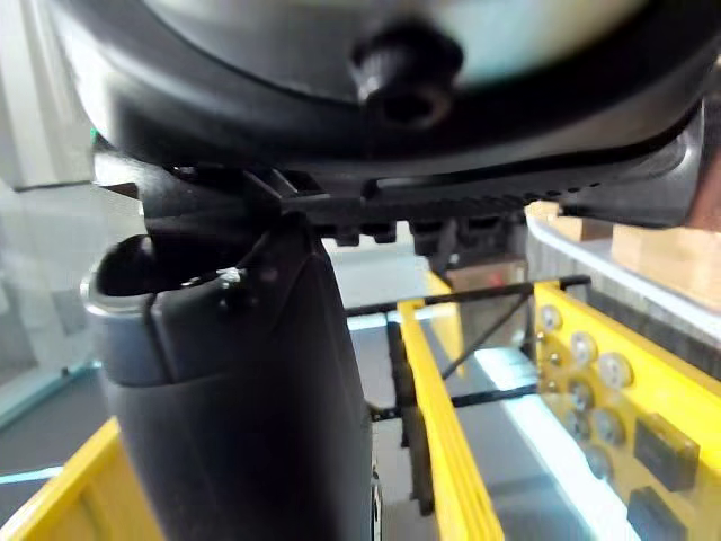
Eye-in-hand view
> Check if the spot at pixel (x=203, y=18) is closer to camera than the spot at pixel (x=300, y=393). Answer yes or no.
Yes.
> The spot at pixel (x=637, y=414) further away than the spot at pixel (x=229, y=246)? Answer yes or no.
Yes.
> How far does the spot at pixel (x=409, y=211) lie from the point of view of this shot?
It's 87 mm away.
